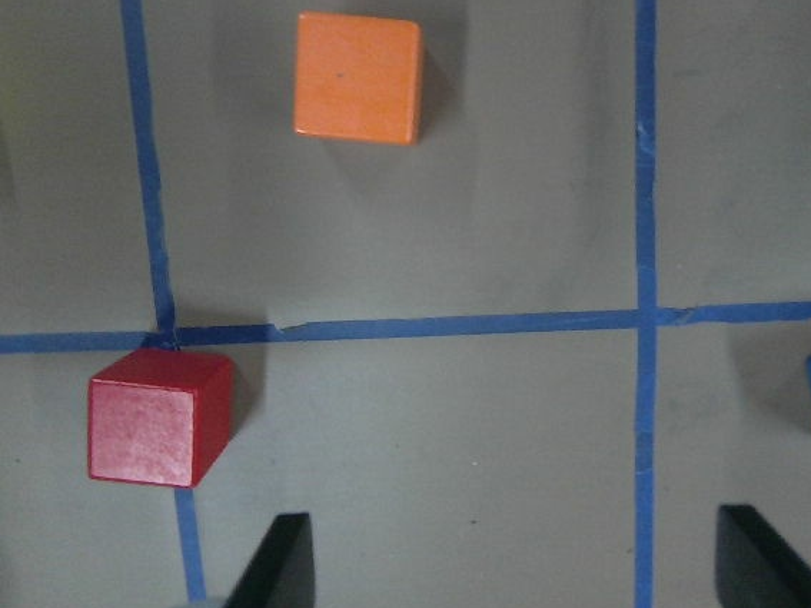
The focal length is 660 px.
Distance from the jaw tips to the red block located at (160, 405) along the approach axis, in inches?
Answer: 5 inches
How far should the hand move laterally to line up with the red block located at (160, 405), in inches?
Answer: left 6 inches
